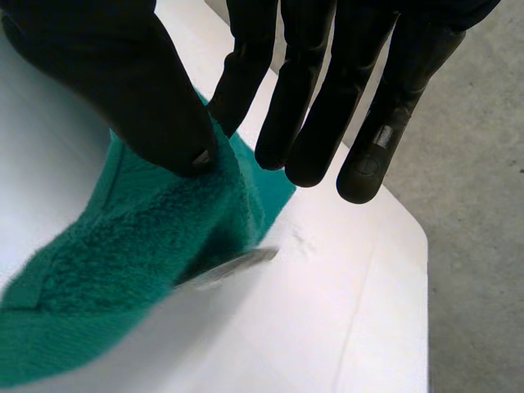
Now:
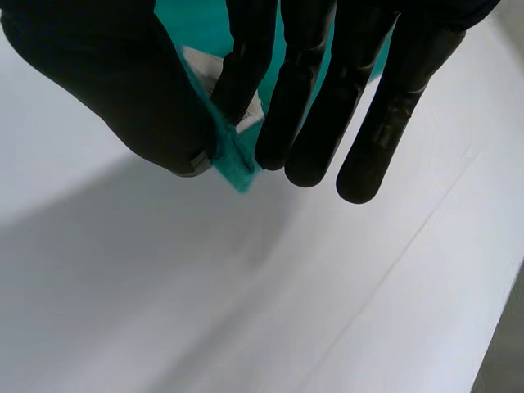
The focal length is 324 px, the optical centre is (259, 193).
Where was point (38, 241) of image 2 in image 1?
out of view
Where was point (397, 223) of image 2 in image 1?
[323, 352]
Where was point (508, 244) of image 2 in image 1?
[414, 336]
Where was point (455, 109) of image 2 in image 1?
[344, 228]
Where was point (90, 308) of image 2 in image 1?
out of view
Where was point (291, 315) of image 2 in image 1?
out of view
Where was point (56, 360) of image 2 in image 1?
out of view
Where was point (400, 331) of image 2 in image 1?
out of view
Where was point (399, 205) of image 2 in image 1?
[321, 332]
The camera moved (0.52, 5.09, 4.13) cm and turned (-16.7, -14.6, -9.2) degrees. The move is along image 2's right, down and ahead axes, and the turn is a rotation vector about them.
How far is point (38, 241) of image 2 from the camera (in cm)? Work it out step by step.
In image 1: out of view, so can't triangulate
Depth by eye ≈ 16.9 cm
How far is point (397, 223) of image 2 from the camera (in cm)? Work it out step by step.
In image 1: (323, 352)
Lens distortion: small
Without the rotation = (323, 352) rotated by (16.7, 14.6, 9.2) degrees = (385, 268)
Disparity in y = 268 - 223 = 45 px
Pixels from centre = 268 - 193 = 75 px
Depth = (focal length * move down - pixels from centre * move ahead) / disparity = (324 * 5.09 - 75 * 4.13) / 45 = (1649.16 - 309.75) / 45 = 1339.41 / 45 = 29.8 cm
